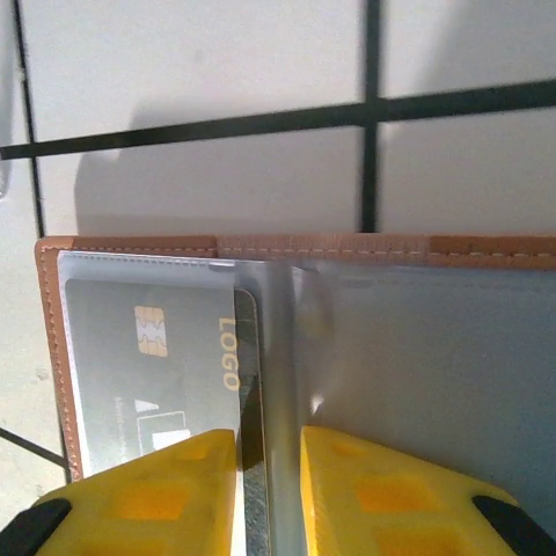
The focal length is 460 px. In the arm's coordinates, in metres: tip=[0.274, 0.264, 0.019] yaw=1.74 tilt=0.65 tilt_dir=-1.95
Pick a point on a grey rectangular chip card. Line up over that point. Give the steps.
Grey rectangular chip card: pixel (160, 371)
Spot straight below the gripper: (268, 451)
Gap right in the picture: about -0.026 m
Gap up in the picture: about 0.014 m
Picture right, in the arm's axes = (cos(yaw), sin(yaw)) = (cos(1.74), sin(1.74)) = (-0.168, 0.986)
Picture up, in the arm's axes = (-sin(yaw), cos(yaw)) = (-0.986, -0.168)
Move = gap right * picture right + gap up * picture up = -0.026 * (-0.168, 0.986) + 0.014 * (-0.986, -0.168) = (-0.009, -0.028) m
Goal = tip + move = (0.274, 0.264) + (-0.009, -0.028) = (0.265, 0.236) m
Length of the move = sqrt((-0.009)^2 + (-0.028)^2) = 0.029 m
Lined up already (within 0.02 m)? 0.029 >= 0.02, so no
